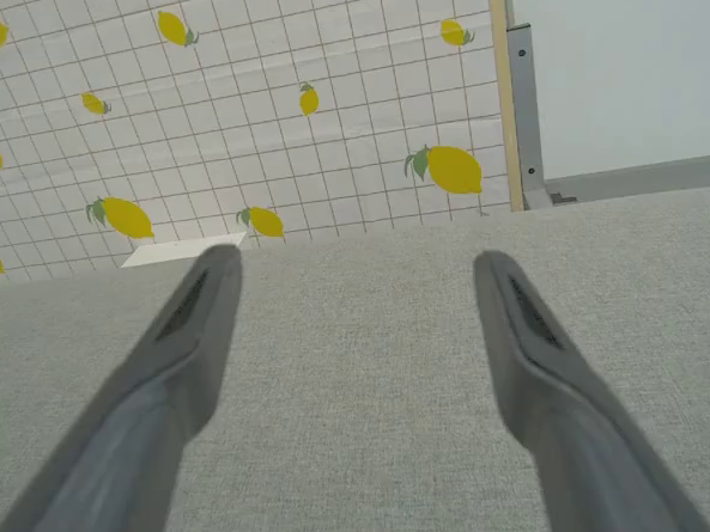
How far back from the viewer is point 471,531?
0.23m

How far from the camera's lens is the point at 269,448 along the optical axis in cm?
27.8

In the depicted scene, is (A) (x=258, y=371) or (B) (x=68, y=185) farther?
(B) (x=68, y=185)

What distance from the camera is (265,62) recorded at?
873mm

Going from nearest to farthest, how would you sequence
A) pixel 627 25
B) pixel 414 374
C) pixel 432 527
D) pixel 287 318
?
pixel 432 527
pixel 414 374
pixel 287 318
pixel 627 25

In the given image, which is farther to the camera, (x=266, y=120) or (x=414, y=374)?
(x=266, y=120)

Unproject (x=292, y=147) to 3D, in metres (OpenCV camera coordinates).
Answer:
(-0.100, -0.193, 0.943)

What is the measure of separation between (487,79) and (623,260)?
1.853ft

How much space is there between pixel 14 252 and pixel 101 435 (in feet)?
4.05

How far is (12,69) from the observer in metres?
0.93

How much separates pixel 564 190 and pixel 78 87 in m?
0.88

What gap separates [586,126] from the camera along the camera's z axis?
1.04 metres

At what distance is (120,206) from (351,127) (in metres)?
0.45

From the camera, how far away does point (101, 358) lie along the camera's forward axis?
37.6cm

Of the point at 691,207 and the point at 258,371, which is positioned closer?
the point at 258,371

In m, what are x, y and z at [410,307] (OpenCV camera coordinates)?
(0.033, 0.024, 0.354)

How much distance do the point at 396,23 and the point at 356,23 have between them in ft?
0.19

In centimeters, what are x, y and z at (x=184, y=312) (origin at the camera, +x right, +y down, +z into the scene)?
(-2.7, 0.7, 9.3)

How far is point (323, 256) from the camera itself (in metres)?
0.44

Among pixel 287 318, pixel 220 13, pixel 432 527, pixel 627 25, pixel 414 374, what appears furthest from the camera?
pixel 627 25

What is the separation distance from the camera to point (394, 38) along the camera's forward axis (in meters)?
0.83

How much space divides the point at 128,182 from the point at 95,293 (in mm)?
597

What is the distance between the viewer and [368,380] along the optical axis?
30.4 centimetres
